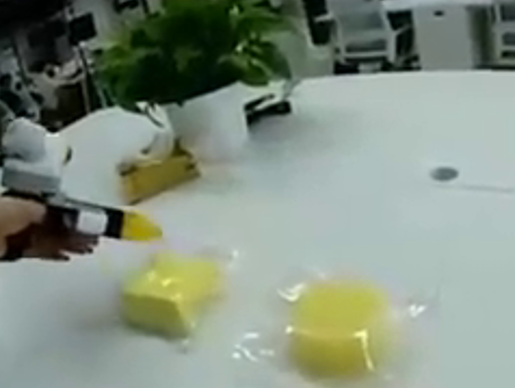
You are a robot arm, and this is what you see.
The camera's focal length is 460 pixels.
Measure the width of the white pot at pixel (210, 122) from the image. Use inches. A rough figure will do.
Approx. 5 in
